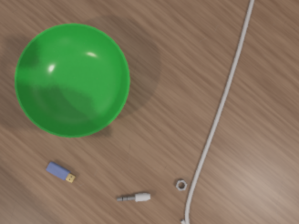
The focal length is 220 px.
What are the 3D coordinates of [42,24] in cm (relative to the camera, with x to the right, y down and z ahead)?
(-17.3, -14.2, 39.5)

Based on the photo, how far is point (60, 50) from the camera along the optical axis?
14.51 inches

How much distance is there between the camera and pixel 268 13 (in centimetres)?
36.0

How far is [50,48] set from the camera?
14.29 inches

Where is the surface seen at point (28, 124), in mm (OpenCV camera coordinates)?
(-195, 23, 377)

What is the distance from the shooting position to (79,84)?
37.3cm

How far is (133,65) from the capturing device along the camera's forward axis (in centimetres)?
37.2

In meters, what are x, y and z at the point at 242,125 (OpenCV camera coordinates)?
(0.155, 0.022, 0.343)

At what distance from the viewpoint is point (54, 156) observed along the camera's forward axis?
1.203 feet

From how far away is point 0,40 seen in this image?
39.9 cm

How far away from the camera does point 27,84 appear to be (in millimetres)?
353

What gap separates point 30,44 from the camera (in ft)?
1.126

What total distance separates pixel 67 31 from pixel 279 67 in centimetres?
33.9
